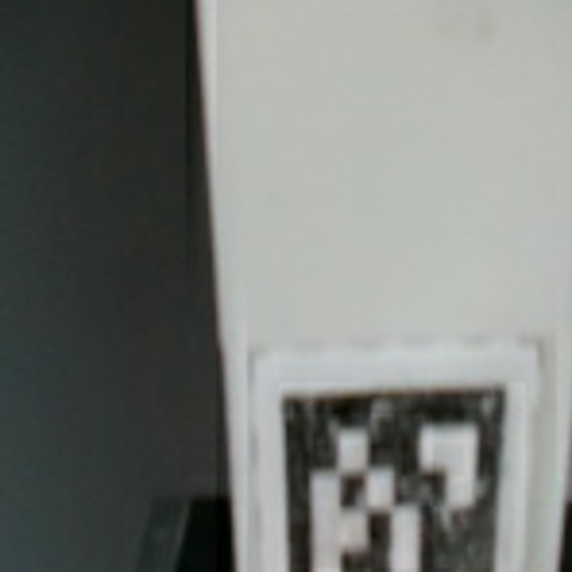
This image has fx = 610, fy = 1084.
### What's the distance from my viewpoint to the surface at (48, 206)?
Options: 14.0 cm | 27.7 cm
14.0 cm

### What's the distance from my viewpoint to the surface at (48, 500)?
Options: 9.9 cm | 6.0 cm | 16.1 cm
16.1 cm

### what is distance between the surface at (48, 206) and the surface at (125, 233)
1.7 cm

### What's the distance from my viewpoint to the surface at (9, 226)?
Options: 14.2 cm | 26.6 cm | 7.6 cm | 4.0 cm
14.2 cm

### Find the depth of the surface at (36, 322).
Options: 24.2 cm | 9.1 cm | 14.8 cm
14.8 cm

### does the surface at (44, 102) sit further than 32 cm away from the lens
Options: No | Yes
No

### What's the camera's distance to the surface at (133, 86)?
Options: 13.3 cm | 6.5 cm | 3.2 cm
13.3 cm

### Estimate the distance between the camera and the surface at (125, 233).
Options: 14.2 cm | 9.0 cm
14.2 cm

